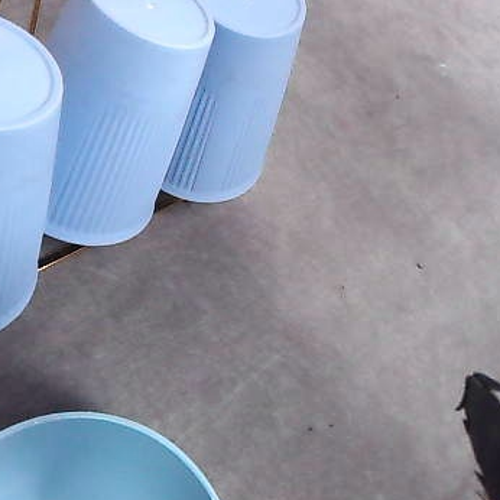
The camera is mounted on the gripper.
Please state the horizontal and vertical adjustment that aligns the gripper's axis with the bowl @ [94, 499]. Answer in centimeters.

To line the gripper up with the bowl @ [94, 499] in its own frame, it should move 5.3 centimeters left and 12.8 centimeters down.

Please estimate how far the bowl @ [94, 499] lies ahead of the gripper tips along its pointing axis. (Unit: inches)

The remaining forward travel before the fingers are even with the bowl @ [94, 499] is 4.6 inches.

